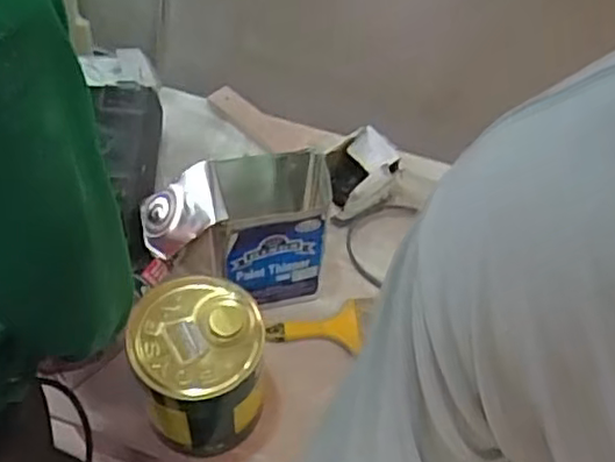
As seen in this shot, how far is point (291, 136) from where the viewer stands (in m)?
1.359

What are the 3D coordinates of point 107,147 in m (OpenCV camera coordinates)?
(-0.309, -0.129, 1.107)

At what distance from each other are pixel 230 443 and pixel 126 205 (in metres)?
0.388

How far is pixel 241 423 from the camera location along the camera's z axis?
38.80 inches

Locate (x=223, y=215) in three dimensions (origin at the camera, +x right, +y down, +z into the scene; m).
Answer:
(-0.112, -0.020, 0.959)

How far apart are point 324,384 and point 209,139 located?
0.516 m

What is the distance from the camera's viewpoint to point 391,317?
32.9cm

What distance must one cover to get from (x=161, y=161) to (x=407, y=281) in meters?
0.920

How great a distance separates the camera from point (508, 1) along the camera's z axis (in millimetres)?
1476

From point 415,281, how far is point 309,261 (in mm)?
730

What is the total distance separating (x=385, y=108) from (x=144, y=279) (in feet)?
2.756

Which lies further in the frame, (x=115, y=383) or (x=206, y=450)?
(x=115, y=383)

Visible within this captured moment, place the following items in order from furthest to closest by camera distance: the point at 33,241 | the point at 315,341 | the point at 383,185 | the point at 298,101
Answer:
the point at 298,101
the point at 383,185
the point at 315,341
the point at 33,241

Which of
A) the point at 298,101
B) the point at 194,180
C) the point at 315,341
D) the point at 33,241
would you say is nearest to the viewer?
the point at 33,241

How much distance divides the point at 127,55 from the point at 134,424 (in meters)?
0.791

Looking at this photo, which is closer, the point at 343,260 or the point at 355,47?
the point at 343,260

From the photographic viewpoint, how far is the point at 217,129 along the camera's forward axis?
1324mm

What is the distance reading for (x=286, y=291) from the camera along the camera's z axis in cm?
108.7

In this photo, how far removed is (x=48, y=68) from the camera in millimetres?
369

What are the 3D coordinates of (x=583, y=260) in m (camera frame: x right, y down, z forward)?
(0.100, 0.011, 0.262)

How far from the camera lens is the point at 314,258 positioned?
3.414ft

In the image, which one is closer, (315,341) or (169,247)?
(169,247)

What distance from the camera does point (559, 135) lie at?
27.0cm
